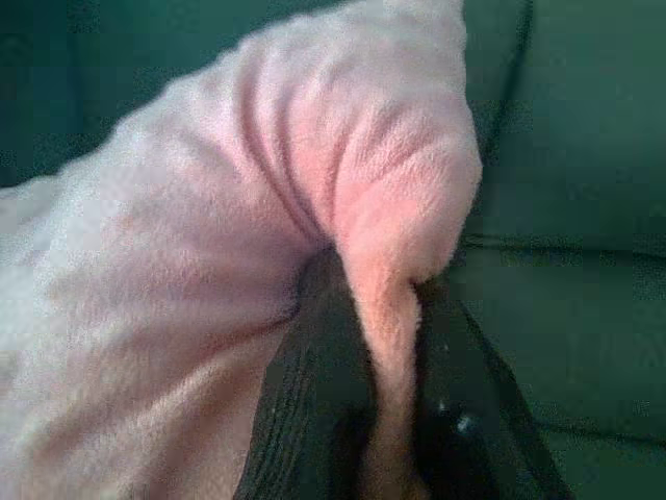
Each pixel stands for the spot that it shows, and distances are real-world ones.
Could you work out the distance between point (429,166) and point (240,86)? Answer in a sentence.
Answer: That's roughly 6.1 centimetres.
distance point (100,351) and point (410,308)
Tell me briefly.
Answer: Around 5.5 centimetres.
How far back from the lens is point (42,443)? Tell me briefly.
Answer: Maybe 6.9 centimetres.
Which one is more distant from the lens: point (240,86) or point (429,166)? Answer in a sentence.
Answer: The farther one is point (240,86).
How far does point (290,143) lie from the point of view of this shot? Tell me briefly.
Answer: Looks like 10.1 centimetres.
